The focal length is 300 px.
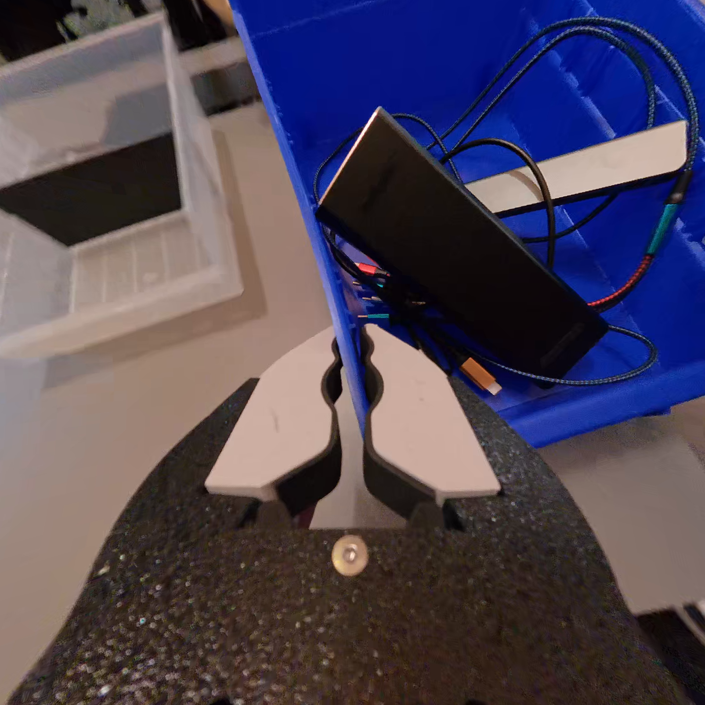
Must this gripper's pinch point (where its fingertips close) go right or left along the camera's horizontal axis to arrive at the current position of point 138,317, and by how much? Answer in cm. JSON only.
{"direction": "left", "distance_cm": 19.1}

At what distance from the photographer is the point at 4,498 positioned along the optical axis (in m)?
0.25

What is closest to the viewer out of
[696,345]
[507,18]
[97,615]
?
[97,615]

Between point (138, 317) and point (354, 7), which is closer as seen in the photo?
point (354, 7)

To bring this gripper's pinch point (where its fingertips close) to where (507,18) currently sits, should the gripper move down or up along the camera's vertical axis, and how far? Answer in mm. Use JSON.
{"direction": "up", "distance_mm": 240}

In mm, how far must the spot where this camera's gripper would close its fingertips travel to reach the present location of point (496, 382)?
104

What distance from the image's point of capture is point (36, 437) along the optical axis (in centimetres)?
26.3

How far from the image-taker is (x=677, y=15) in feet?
0.48

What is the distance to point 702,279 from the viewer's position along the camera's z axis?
6.29 inches

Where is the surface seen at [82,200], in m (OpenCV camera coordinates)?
(-0.269, -0.151, 0.295)

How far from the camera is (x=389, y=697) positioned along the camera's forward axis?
3.6 cm

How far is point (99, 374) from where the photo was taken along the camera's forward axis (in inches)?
10.93

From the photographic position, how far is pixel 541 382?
6.80 inches

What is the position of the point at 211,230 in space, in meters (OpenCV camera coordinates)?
(-0.117, -0.101, 0.244)

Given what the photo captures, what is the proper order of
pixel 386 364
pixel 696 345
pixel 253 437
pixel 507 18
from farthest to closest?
pixel 507 18
pixel 696 345
pixel 386 364
pixel 253 437

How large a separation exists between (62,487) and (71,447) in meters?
0.03

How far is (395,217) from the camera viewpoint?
0.440 feet

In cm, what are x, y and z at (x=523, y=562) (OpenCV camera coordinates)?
(3.0, 3.7, 5.2)

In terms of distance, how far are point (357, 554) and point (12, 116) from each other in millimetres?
550

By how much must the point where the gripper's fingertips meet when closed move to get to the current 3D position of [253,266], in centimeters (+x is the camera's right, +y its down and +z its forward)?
(-10.0, -7.7, 15.6)

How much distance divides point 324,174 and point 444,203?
0.523 feet

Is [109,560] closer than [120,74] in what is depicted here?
Yes

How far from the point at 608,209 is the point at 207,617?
27.8 centimetres

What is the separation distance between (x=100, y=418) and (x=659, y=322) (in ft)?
1.40

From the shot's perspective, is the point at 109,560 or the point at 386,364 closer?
the point at 109,560

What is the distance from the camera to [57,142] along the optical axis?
35.8 centimetres

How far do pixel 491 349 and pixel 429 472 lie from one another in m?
0.12
